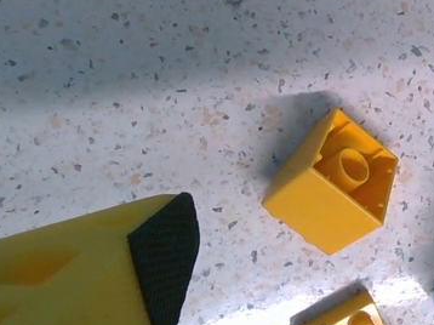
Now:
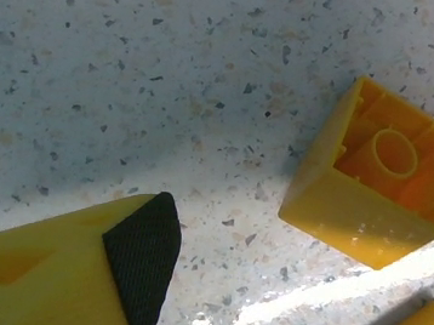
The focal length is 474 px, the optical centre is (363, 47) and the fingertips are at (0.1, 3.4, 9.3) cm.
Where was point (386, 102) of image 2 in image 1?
[351, 129]
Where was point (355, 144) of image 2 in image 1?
[327, 155]
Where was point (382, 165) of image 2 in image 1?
[345, 173]
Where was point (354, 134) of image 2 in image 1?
[327, 148]
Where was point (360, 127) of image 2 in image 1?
[331, 144]
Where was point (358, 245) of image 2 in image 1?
[317, 233]
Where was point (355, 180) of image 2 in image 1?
[326, 179]
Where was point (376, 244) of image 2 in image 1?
[331, 233]
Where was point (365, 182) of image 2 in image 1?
[333, 181]
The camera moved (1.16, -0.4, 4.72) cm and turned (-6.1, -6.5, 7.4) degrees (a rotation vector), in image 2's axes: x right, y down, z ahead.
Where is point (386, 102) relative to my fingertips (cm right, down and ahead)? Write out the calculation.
Same point in image 1: (351, 129)
Lens distortion: small
Without the rotation = (351, 129) rotated by (6.1, 6.5, -7.4) degrees = (412, 76)
Parallax in x = 412 - 386 = 26 px
Pixels from centre = 412 - 363 = 49 px
Depth = (focal length * move right - pixels from centre * move ahead) / parallax = (474 * 1.16 - 49 * 4.72) / 26 = (549.84 - 231.28) / 26 = 318.56 / 26 = 12.3 cm
Right of the camera = (x - centre x) * depth / focal length = (386 - 363) * 12.3 / 474 = 0.6 cm
Down from the camera = (y - centre y) * depth / focal length = (102 - 47) * 12.3 / 474 = 1.4 cm
From the fingertips = (right, down, depth) - fingertips = (0.6, 1.4, 12.3) - (0.1, 3.4, 9.3) = (0.5, -2.0, 3.0) cm
Between the fingers? no
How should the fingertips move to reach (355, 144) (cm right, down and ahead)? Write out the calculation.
Same point in image 1: (327, 155)
Lens distortion: small
Without the rotation = (327, 155) rotated by (6.1, 6.5, -7.4) degrees = (392, 103)
Parallax in y = 103 - 144 = -41 px
Pixels from centre = 103 - 47 = 56 px
Depth = (focal length * move down - pixels from centre * move ahead) / parallax = (474 * (-0.4) - 56 * 4.72) / (-41) = (-189.6 - 264.32) / (-41) = -453.92 / (-41) = 11.1 cm
Right of the camera = (x - centre x) * depth / focal length = (355 - 363) * 11.1 / 474 = -0.2 cm
Down from the camera = (y - centre y) * depth / focal length = (144 - 47) * 11.1 / 474 = 2.3 cm
From the fingertips = (right, down, depth) - fingertips = (-0.2, 2.3, 11.1) - (0.1, 3.4, 9.3) = (-0.3, -1.1, 1.8) cm
Between the fingers? no
